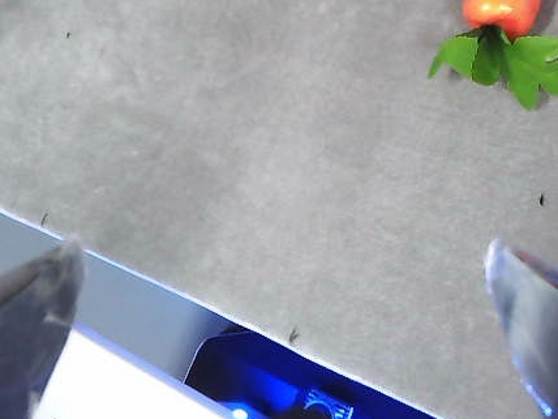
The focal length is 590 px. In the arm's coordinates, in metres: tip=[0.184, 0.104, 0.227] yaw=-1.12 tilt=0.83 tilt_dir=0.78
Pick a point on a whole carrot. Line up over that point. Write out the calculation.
Whole carrot: at (502, 1)
Where the gripper would land: (418, 339)
Gap right in the picture: about 0.065 m
Gap up in the picture: about 0.176 m
Picture right, in the arm's axes = (cos(yaw), sin(yaw)) = (cos(-1.12), sin(-1.12)) = (0.436, -0.900)
Picture up, in the arm's axes = (-sin(yaw), cos(yaw)) = (0.900, 0.436)
Move = gap right * picture right + gap up * picture up = 0.065 * (0.436, -0.900) + 0.176 * (0.900, 0.436) = (0.187, 0.018) m
Target = tip + move = (0.184, 0.104) + (0.187, 0.018) = (0.371, 0.122) m
Length of the move = sqrt(0.187^2 + 0.018^2) = 0.188 m
Lined up before the move (within 0.02 m)? 0.188 >= 0.02, so no
